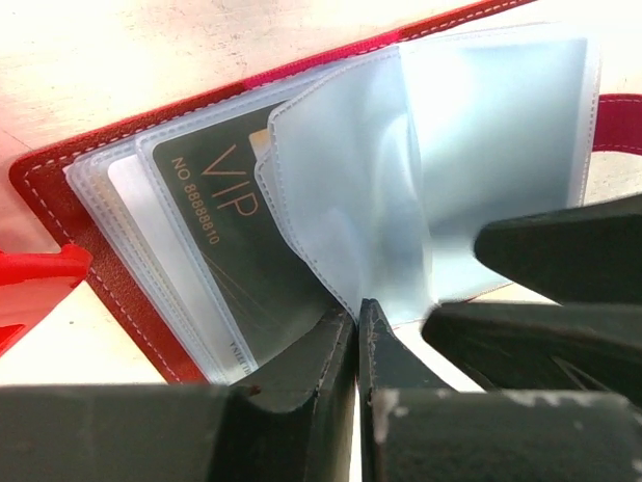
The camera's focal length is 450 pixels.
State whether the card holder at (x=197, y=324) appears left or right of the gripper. Left.
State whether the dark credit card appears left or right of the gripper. Left.
